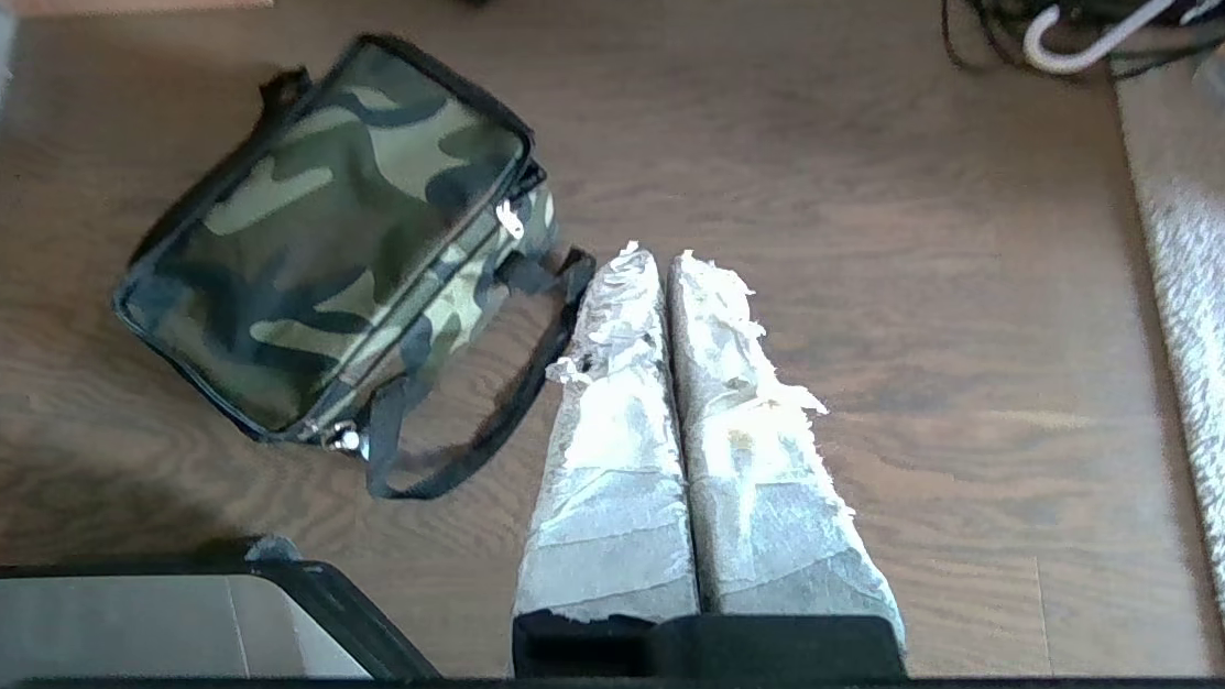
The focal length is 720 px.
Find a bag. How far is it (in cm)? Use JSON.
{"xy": [334, 241], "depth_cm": 52.2}
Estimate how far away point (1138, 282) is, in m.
0.646
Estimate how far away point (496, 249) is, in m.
0.545
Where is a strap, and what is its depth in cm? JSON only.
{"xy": [512, 413], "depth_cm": 64.8}
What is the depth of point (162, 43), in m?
0.757
